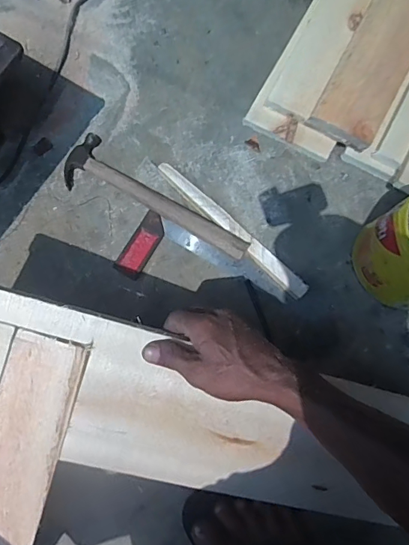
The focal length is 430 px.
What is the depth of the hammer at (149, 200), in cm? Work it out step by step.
Opposite edges: (77, 145), (238, 259)
True size across the line of sight ≈ 31.2 cm
Apparent size = √((238 - 77)² + (259 - 145)²) = 197 px
Depth = focal length × true size / apparent size = 430 × 31.2 / 197 = 68.1 cm
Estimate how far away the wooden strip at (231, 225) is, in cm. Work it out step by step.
Opposite edges: (159, 166), (302, 297)
True size across the line of sight ≈ 30.4 cm
Apparent size = √((302 - 159)² + (297 - 166)²) = 194 px
Depth = focal length × true size / apparent size = 430 × 30.4 / 194 = 67.4 cm
